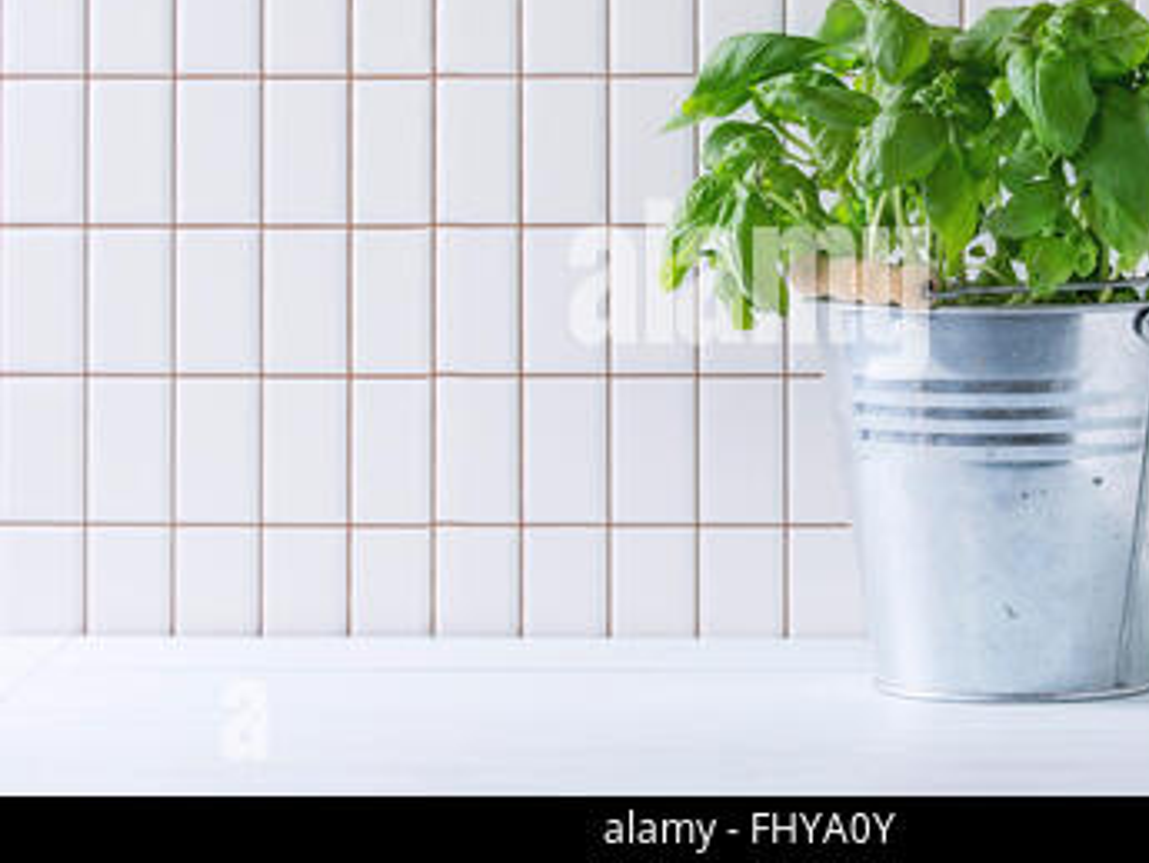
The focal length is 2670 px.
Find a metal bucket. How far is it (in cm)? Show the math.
Position in the image: (1017, 488)
Opposite edges: (997, 698), (1030, 308)
Size in the image = sqrt((1030 - 997)^2 + (698 - 308)^2) = 391 px
Physical size ≈ 15.4 cm
Depth = focal length * physical size / size in the image = 2670 * 15.4 / 391 = 105.2 cm
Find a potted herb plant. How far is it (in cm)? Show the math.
Position in the image: (1010, 294)
Opposite edges: (1010, 8), (1010, 694)
Size in the image = 694 - 8 = 686 px
Physical size ≈ 27.0 cm
Depth = focal length * physical size / size in the image = 2670 * 27.0 / 686 = 105.1 cm
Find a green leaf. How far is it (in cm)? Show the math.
Position in the image: (1124, 171)
Opposite edges: (1117, 88), (1127, 264)
Size in the image = sqrt((1127 - 1117)^2 + (264 - 88)^2) = 176 px
Physical size ≈ 6.7 cm
Depth = focal length * physical size / size in the image = 2670 * 6.7 / 176 = 101.6 cm
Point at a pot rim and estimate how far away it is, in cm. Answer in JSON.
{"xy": [1010, 308], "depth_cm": 103.9}
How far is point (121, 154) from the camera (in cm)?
125.3
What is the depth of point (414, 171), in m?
1.25
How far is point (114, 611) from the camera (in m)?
1.25
